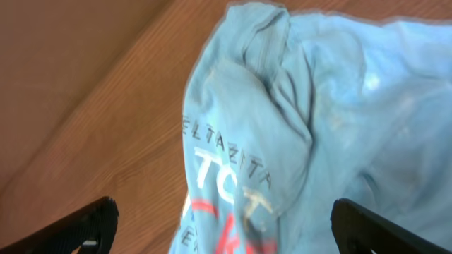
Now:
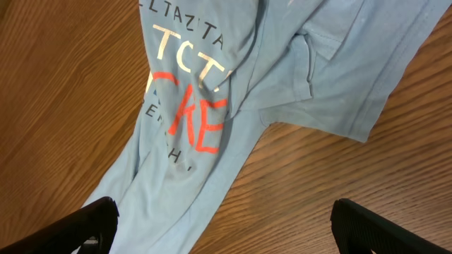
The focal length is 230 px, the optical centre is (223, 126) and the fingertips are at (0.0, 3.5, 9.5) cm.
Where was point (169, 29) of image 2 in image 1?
[211, 156]
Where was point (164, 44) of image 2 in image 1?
[205, 171]
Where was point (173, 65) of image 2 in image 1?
[213, 193]
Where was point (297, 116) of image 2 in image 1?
out of view
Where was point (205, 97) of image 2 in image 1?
[250, 238]
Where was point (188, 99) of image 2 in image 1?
[229, 233]
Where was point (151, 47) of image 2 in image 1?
[191, 172]
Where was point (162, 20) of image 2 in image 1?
[205, 145]
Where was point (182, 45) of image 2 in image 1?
[224, 173]
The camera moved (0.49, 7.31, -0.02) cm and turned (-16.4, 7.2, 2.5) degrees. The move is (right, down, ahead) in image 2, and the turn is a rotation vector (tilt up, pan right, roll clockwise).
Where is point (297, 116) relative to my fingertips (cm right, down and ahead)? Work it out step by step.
Same point in image 1: out of view, so can't triangulate
Estimated depth: about 22.4 cm
Right of the camera = (x - centre x) * depth / focal length = (297 - 223) * 22.4 / 230 = 7.2 cm
Down from the camera = (y - centre y) * depth / focal length = (116 - 126) * 22.4 / 230 = -1.0 cm
From the fingertips = (right, down, depth) - fingertips = (7.2, -1.0, 22.4) - (0.0, 3.5, 9.5) = (7.2, -4.5, 12.9) cm
Would the fingertips close on that exact spot? no
